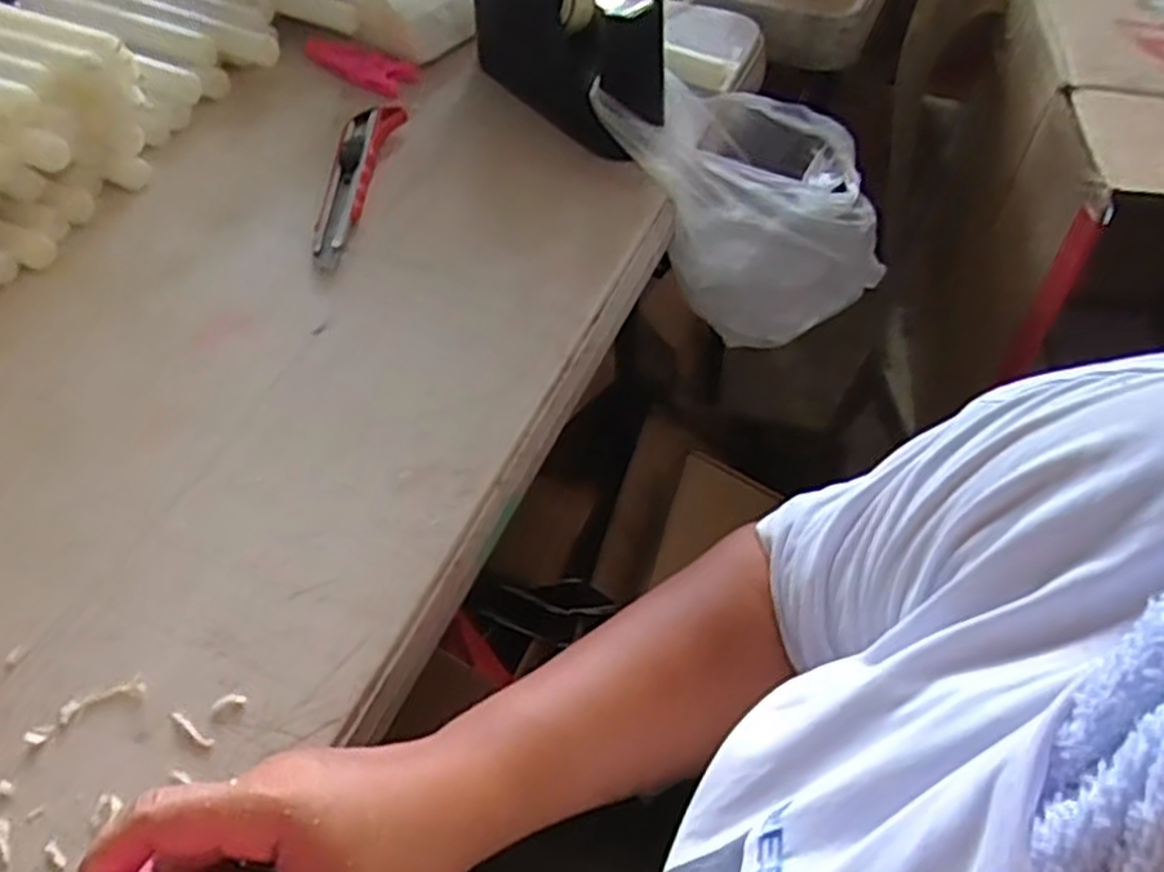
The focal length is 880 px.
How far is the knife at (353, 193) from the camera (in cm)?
60.3
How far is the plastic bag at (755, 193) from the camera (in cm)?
64.3
